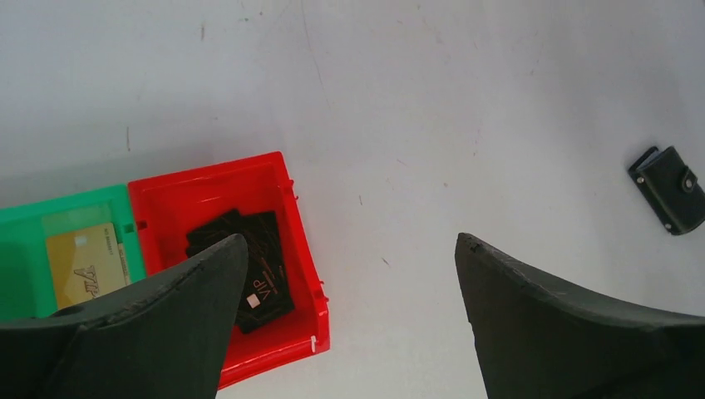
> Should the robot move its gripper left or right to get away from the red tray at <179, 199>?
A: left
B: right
B: right
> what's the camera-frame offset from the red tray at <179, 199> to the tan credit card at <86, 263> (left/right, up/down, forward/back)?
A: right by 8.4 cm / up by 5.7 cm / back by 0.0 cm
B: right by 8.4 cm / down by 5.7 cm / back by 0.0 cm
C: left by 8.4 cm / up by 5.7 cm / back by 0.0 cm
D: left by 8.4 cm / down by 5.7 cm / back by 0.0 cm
D: left by 8.4 cm / down by 5.7 cm / back by 0.0 cm
